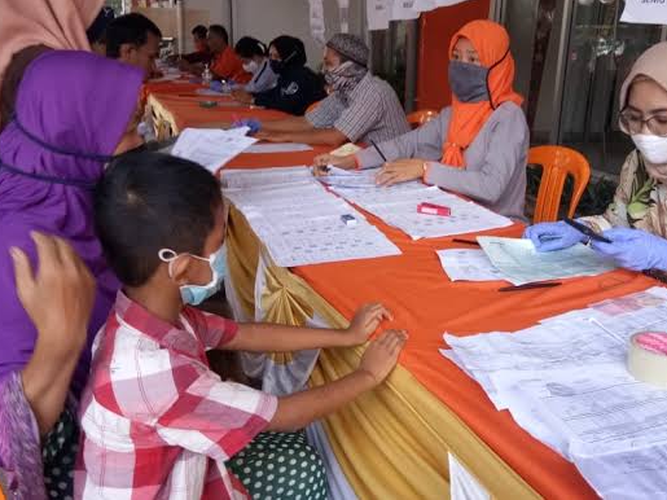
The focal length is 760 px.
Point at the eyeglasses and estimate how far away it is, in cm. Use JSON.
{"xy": [650, 123], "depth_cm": 170.8}
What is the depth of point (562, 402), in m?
1.127
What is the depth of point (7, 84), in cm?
168.7
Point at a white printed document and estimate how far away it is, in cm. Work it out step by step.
Pixel: (542, 263)
Edge pixels: (486, 253), (615, 267)
Apparent size = √((615 − 486)² + (267 − 253)²) = 130 px
Real size ≈ 27.9 cm
Depth = focal length × real size / apparent size = 760 × 27.9 / 130 = 163.1 cm
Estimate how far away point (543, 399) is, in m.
1.132
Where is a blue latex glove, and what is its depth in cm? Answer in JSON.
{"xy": [640, 250], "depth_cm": 153.8}
